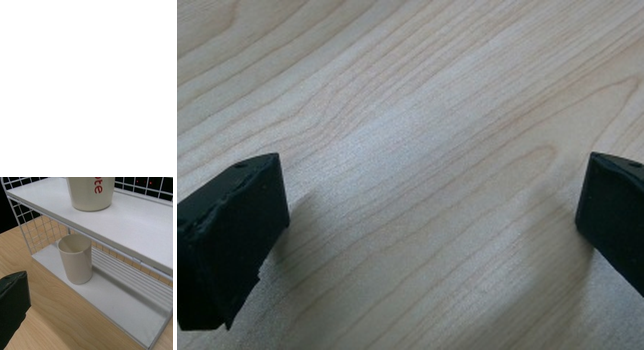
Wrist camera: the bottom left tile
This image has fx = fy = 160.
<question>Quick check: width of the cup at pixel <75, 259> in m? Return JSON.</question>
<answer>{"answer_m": 0.063}</answer>
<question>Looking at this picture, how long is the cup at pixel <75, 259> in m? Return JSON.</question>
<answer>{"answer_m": 0.116}</answer>
